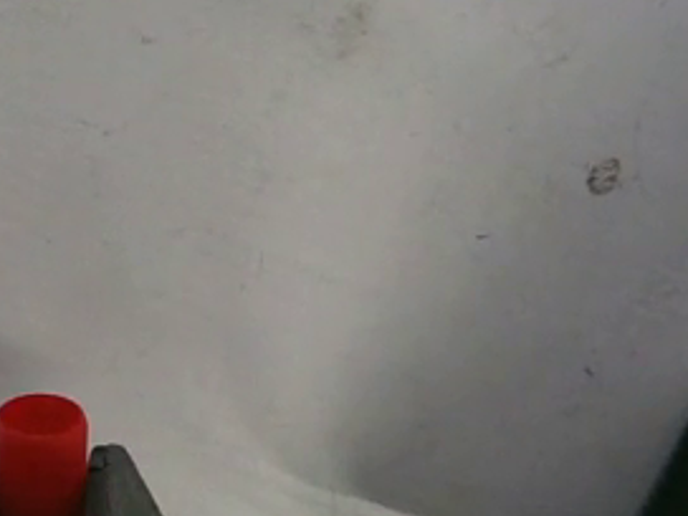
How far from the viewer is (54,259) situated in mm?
167

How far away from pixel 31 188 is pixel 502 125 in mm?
80

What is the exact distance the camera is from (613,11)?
0.20 metres

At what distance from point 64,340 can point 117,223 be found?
0.02 meters

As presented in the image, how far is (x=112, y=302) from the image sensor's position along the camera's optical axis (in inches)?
6.83

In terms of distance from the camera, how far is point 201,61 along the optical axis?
6.57 inches

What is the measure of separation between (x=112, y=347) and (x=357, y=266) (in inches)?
1.74

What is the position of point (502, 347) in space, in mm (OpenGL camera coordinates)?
(27, -17, -212)

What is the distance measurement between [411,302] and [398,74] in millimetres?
41

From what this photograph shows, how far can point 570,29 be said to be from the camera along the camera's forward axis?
0.638ft

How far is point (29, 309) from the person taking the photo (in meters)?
0.17

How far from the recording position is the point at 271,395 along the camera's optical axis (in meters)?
0.19

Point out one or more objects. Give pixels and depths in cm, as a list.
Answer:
- short red cap (36, 436): 11.5 cm

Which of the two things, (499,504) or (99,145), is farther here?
(499,504)

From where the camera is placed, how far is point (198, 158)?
0.564 ft

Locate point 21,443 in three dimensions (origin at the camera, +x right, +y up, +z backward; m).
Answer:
(-0.035, -0.020, -0.114)

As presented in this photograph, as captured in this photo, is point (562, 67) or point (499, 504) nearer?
point (562, 67)
